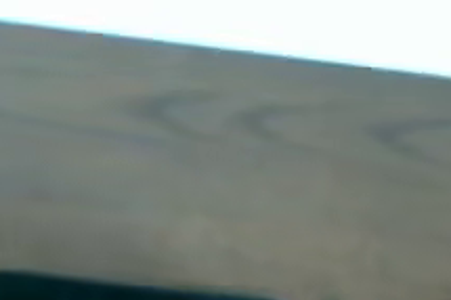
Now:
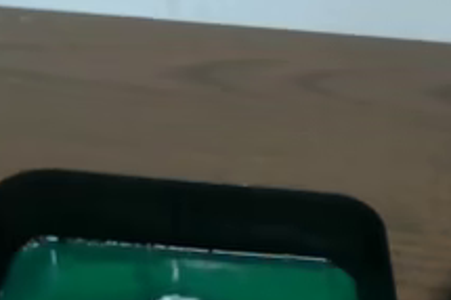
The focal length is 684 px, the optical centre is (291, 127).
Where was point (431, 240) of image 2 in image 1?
out of view
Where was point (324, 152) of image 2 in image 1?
[262, 211]
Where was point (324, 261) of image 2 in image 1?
out of view
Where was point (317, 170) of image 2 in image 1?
[255, 234]
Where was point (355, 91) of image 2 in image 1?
[299, 133]
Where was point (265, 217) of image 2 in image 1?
out of view
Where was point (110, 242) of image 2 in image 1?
out of view
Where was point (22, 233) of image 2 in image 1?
out of view
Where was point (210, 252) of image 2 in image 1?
out of view
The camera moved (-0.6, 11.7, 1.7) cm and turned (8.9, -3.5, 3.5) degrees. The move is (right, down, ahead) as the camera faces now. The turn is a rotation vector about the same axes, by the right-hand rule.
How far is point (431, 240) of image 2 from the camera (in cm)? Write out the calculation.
In image 1: out of view, so can't triangulate
Depth ≈ 38.3 cm
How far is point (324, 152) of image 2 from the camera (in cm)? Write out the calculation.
In image 1: (262, 211)
Lens distortion: small
Without the rotation = (262, 211) rotated by (-8.9, 3.5, -3.5) degrees = (312, 322)
Disparity in y = 322 - 152 = 170 px
Pixels from centre = 322 - 127 = 195 px
Depth = (focal length · move down - pixels from centre · move ahead) / disparity = (684 · 11.7 - 195 · 1.7) / 170 = (8002.8 - 331.5) / 170 = 7671.3 / 170 = 45.1 cm
